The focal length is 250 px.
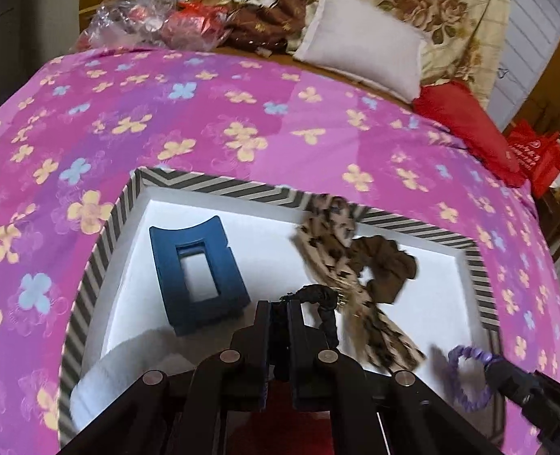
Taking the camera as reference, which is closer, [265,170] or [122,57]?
[265,170]

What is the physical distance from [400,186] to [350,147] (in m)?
0.081

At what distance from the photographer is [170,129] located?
0.824ft

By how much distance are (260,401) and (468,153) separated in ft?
2.238

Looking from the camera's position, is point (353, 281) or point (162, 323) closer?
point (162, 323)

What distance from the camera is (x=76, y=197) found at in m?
0.173

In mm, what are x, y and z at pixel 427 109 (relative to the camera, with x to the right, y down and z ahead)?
(422, -349, 569)

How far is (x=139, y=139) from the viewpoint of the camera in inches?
9.14

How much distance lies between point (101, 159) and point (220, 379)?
25.0 cm

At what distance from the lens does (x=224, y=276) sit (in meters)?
0.141

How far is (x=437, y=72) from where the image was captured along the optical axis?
642mm

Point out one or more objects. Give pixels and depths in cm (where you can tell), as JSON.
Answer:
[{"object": "brown scrunchie", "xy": [389, 272], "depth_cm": 16.9}, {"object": "leopard bow", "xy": [345, 263], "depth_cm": 16.6}, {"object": "red bow", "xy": [300, 450], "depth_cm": 9.3}, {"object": "striped-rim tray", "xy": [215, 184], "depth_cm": 17.6}, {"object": "black coil hair tie", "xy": [320, 296]}, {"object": "red cushion", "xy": [466, 122], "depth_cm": 50.3}]

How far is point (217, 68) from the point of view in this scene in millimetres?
380

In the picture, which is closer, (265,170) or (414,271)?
(414,271)

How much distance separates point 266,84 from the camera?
0.369 meters

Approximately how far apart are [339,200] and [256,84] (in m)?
0.318

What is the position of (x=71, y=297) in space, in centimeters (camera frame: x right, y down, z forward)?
(-15.2, 4.7, 12.9)

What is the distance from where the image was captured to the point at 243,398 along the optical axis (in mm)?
61
